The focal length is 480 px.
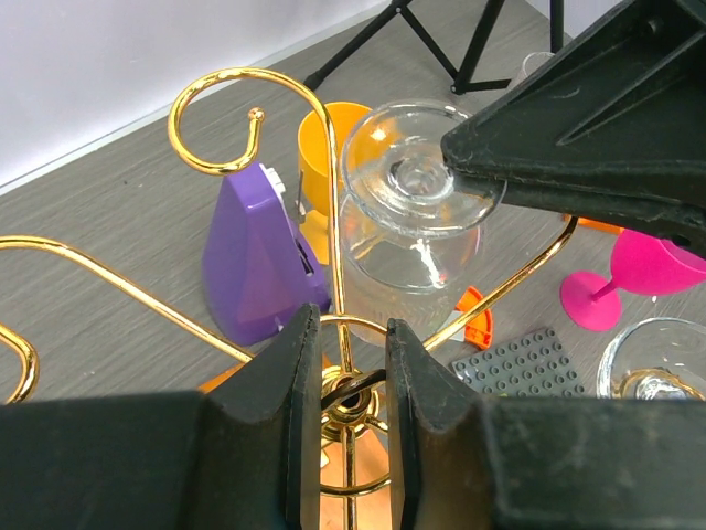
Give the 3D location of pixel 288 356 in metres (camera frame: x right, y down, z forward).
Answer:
(-0.014, 0.020, 0.104)

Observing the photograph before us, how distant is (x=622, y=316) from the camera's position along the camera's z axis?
0.543 metres

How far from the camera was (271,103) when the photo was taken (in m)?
0.618

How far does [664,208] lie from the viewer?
0.469ft

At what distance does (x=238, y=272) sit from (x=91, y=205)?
25.4cm

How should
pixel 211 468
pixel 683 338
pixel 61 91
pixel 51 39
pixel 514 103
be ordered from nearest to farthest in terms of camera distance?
pixel 211 468
pixel 514 103
pixel 683 338
pixel 51 39
pixel 61 91

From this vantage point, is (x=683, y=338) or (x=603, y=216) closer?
(x=603, y=216)

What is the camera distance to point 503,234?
0.573 metres

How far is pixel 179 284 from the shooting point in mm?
497

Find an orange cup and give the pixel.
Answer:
(319, 145)

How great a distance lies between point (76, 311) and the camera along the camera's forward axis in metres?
0.472

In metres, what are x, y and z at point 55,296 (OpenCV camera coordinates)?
(-0.292, 0.031, 0.475)

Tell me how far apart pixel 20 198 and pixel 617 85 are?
1.888 ft

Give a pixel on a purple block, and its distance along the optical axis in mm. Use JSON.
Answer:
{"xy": [255, 254], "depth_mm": 354}

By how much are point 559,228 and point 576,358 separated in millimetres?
167

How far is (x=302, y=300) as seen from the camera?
45.3 centimetres

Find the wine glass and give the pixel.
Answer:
(409, 236)

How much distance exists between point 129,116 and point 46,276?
0.712ft

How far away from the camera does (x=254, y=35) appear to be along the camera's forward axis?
62.2 cm

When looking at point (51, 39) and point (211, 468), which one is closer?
point (211, 468)
